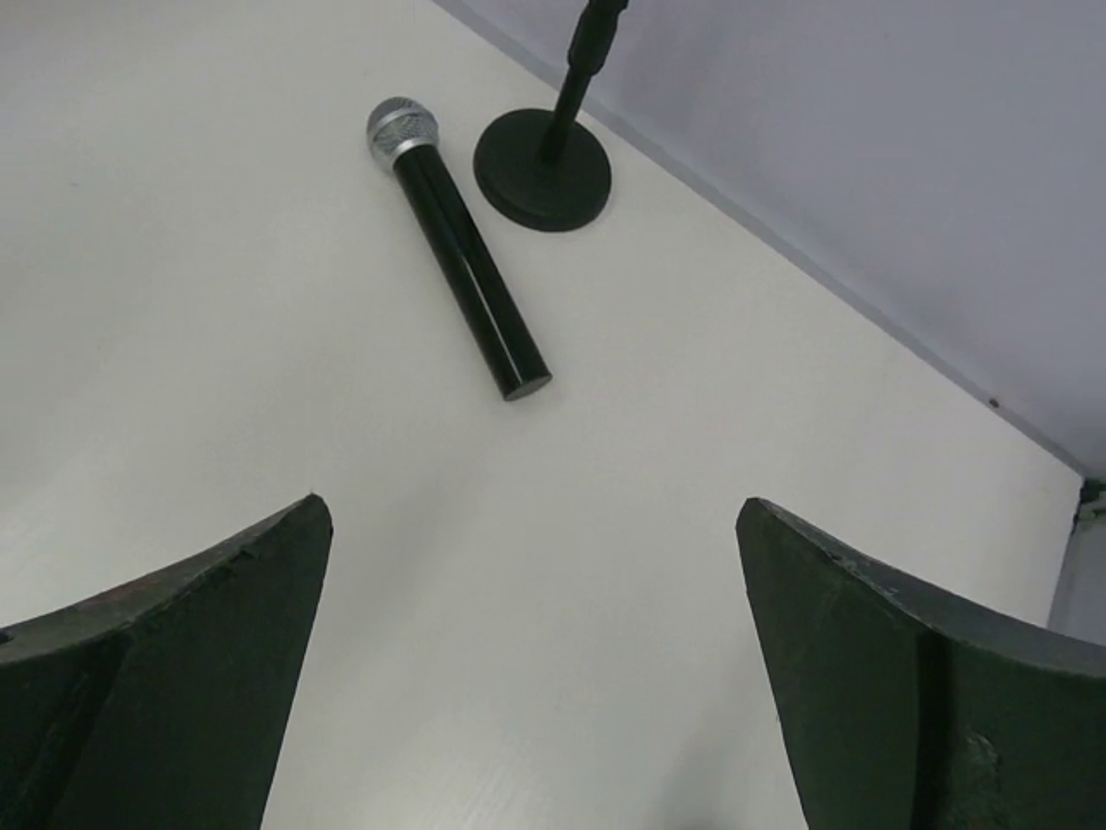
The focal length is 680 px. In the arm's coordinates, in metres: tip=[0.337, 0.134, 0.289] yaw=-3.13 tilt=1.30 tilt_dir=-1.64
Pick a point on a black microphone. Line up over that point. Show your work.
Black microphone: at (401, 125)
Where the gripper would land: (414, 639)
Gap right in the picture: about -0.042 m
Gap up in the picture: about 0.326 m
Picture right, in the arm's axes = (cos(yaw), sin(yaw)) = (cos(-3.13), sin(-3.13)) = (-1.000, -0.012)
Picture up, in the arm's axes = (-sin(yaw), cos(yaw)) = (0.012, -1.000)
Move = gap right * picture right + gap up * picture up = -0.042 * (-1.000, -0.012) + 0.326 * (0.012, -1.000) = (0.046, -0.325) m
New position = tip + move = (0.337, 0.134) + (0.046, -0.325) = (0.383, -0.191) m
Distance to move = sqrt(0.046^2 + (-0.325)^2) = 0.328 m
Already lined up (within 0.02 m)? 0.328 >= 0.02, so no
